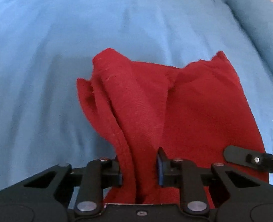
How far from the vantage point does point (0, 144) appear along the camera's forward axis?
157 millimetres

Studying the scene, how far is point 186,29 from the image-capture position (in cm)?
45.3

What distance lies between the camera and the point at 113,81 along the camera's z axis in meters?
0.167

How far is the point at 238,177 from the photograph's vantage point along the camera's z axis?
8.1 centimetres

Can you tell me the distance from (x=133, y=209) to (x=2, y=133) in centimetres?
17.7

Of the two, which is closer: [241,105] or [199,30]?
[241,105]

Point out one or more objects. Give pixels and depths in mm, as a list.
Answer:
- blue bedspread (43, 36): 249 mm
- small red garment (183, 108): 200 mm

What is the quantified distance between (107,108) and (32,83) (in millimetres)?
121

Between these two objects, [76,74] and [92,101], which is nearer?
[92,101]

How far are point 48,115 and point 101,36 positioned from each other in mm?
173

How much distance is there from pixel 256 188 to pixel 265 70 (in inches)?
26.42

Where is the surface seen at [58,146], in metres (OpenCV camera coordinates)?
(-0.083, 0.038, 0.184)

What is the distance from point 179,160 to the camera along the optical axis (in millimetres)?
106

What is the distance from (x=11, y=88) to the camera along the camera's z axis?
0.190m

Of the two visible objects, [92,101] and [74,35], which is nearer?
[92,101]

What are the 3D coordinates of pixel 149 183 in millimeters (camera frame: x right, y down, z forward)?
(10, 56, 137)

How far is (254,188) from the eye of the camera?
0.065 m

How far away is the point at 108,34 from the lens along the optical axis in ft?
1.022
